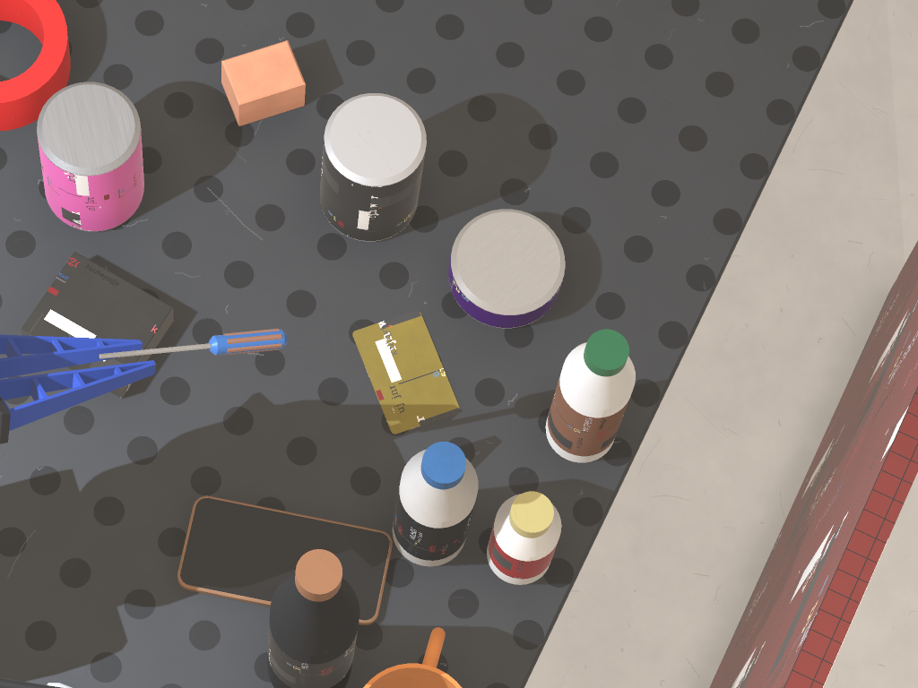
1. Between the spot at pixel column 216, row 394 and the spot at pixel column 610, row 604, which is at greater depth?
That would be the spot at pixel column 610, row 604.
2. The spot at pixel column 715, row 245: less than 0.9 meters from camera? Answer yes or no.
no
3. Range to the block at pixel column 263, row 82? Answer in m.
2.23 meters, roughly.
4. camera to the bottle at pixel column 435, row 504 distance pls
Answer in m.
The bottle at pixel column 435, row 504 sits about 2.04 meters away.
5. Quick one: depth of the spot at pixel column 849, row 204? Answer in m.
The spot at pixel column 849, row 204 sits about 3.01 meters away.
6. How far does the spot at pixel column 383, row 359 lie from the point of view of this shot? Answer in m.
Roughly 2.20 meters.
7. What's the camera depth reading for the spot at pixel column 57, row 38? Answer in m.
2.23 meters.
